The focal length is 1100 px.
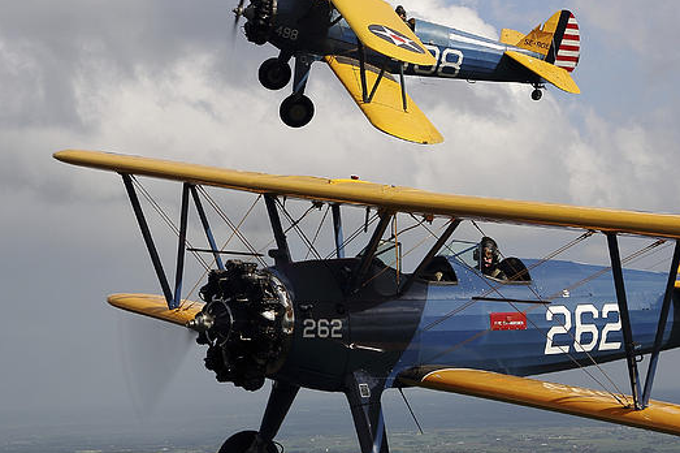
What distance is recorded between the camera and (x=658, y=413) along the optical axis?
11.6 metres

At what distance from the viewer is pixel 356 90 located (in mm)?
22118

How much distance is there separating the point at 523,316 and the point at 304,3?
412 inches

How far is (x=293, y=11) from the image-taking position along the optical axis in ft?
75.7

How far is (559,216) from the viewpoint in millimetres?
11776

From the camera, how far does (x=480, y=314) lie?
577 inches

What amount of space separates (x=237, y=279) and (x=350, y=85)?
34.0 feet

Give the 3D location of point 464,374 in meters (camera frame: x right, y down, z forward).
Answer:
(1.53, 1.80, 13.35)

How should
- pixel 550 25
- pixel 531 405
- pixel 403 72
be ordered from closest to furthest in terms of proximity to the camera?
pixel 531 405
pixel 403 72
pixel 550 25

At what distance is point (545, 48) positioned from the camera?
97.9 ft

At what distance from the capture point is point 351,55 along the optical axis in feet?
78.0

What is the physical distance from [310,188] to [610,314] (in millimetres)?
5907

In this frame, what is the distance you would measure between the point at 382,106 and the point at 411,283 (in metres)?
8.17

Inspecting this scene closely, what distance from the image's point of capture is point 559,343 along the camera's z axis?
51.8 feet

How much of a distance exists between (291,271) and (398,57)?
4806 millimetres

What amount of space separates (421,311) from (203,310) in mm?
2890

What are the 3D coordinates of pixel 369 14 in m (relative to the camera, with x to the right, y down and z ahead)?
(0.50, -3.55, 18.60)

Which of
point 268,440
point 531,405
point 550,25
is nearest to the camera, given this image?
point 531,405

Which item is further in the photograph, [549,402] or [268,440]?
[268,440]

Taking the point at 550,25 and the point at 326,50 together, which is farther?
the point at 550,25

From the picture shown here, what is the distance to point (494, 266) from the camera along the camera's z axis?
598 inches

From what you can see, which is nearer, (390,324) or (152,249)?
(390,324)

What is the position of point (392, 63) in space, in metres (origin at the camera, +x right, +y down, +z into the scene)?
(1.09, -3.40, 23.03)
